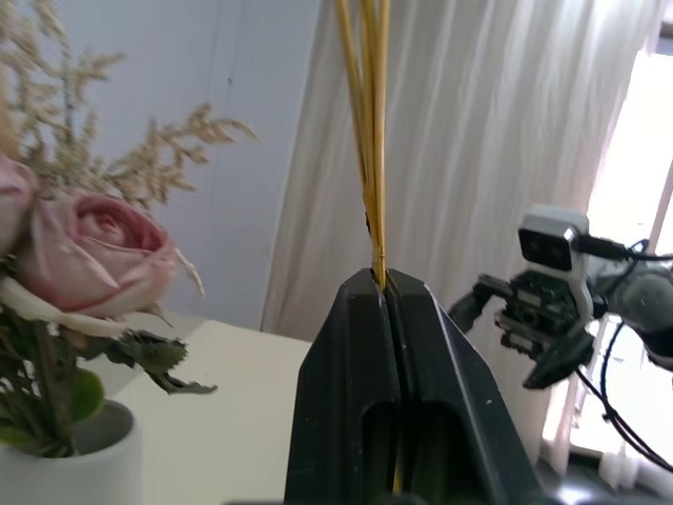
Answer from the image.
Point column 346, row 301 — depth in cm?
Answer: 7.5
From the camera's point of view, is point column 121, row 413 more than 10cm away? Return a boolean.
Answer: true
Depth reading at point column 495, row 101 in cm?
Answer: 140.2
